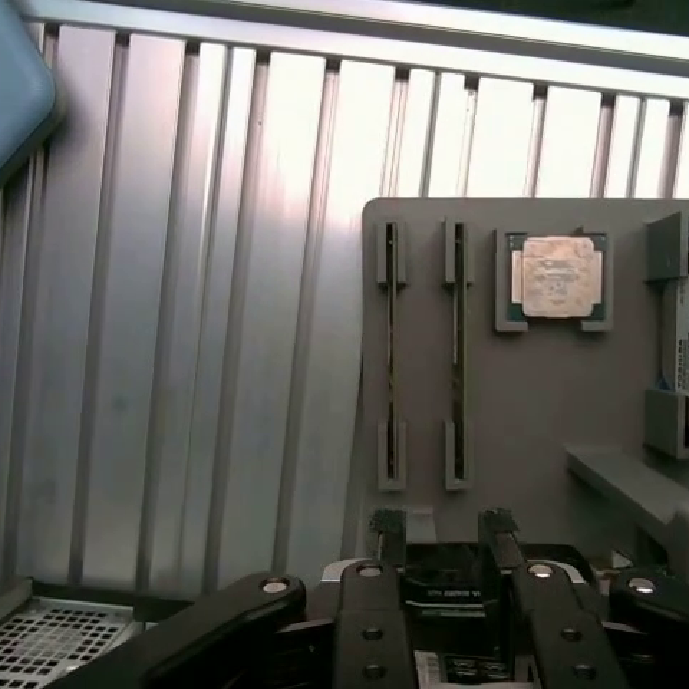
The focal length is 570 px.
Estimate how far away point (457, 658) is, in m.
0.314
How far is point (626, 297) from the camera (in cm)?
32.0
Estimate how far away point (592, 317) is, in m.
0.309
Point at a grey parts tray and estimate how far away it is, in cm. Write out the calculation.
Location: (541, 386)
Edge pixels: (364, 366), (658, 376)
Size in the image = sqrt((658 - 364)^2 + (376 - 366)^2) = 294 px
Physical size: about 16.8 cm
Distance from the camera = focal length * physical size / size in the image = 570 * 16.8 / 294 = 32.6 cm
